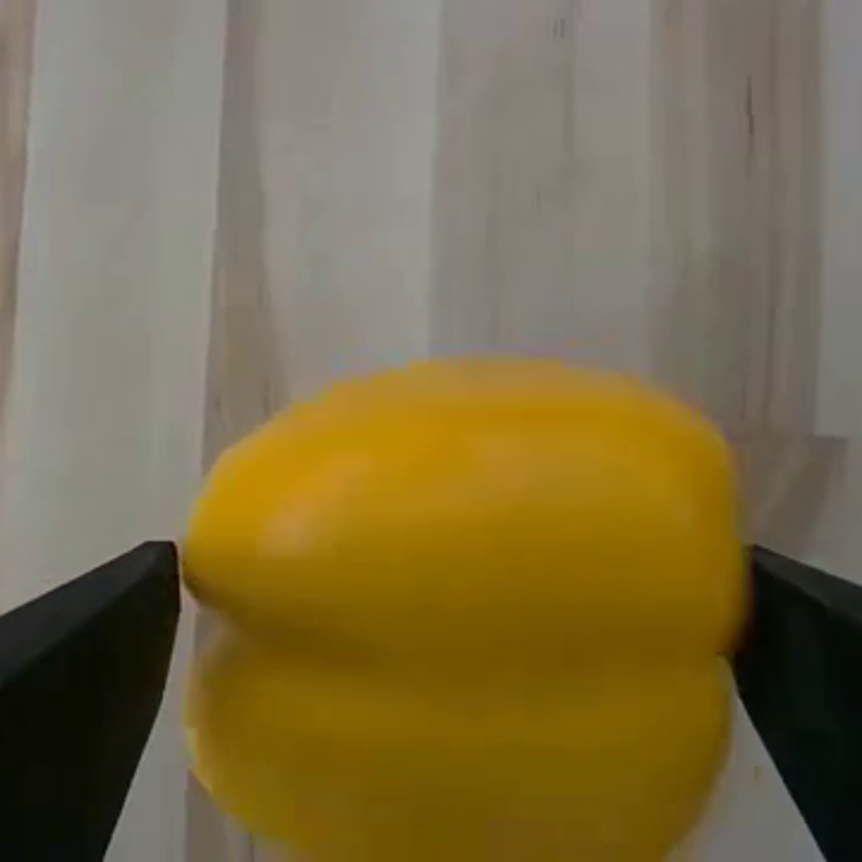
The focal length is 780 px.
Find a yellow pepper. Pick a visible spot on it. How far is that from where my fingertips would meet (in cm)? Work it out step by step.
Where the fingertips would meet: pixel (450, 573), depth ≈ 11.0 cm
Yellow pepper: pixel (463, 551), depth ≈ 8.9 cm
Forward = object depth − fingertip depth = 8.9 − 11.0 = -2.1 cm
Right of the fingertips ≈ 0.0 cm
Down from the fingertips ≈ -0.6 cm
Straight-line distance = √(forward² + right² + down²) = √((-2.1)² + 0.0² + (-0.6)²) = 2.2 cm
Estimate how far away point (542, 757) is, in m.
0.090
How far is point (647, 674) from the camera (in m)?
0.090
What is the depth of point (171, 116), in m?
0.168
